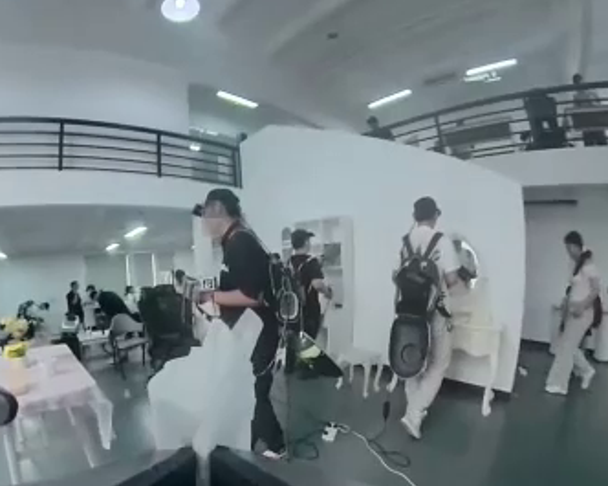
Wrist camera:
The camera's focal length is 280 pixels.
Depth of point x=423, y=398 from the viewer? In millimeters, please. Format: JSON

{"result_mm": 2000}

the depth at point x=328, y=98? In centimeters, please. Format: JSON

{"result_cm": 751.6}

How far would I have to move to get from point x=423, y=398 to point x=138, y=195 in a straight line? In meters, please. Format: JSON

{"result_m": 4.053}

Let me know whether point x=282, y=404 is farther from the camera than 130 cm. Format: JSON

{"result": true}

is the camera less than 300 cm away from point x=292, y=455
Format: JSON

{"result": true}

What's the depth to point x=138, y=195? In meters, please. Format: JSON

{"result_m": 3.455}

